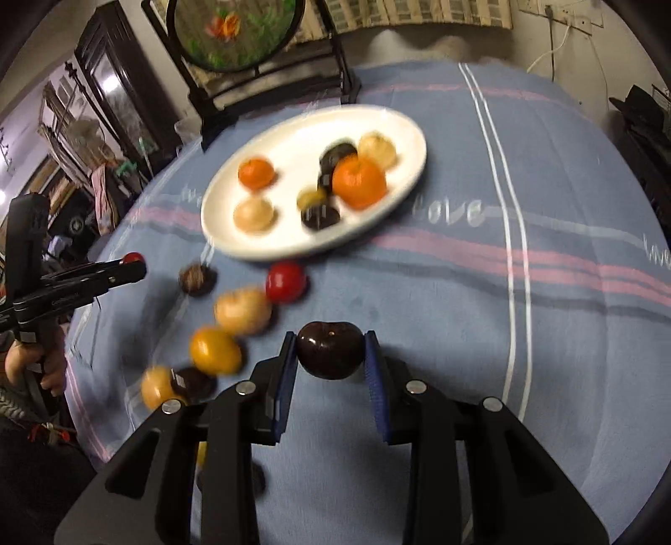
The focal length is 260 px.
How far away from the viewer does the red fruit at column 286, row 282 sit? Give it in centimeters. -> Approximately 18.7 centimetres
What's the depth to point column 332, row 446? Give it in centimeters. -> Approximately 13.2 centimetres
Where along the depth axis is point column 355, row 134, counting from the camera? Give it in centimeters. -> Approximately 29.1 centimetres
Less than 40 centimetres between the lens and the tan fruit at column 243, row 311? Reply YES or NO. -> YES
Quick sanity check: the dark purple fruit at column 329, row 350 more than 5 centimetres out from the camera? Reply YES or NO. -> YES
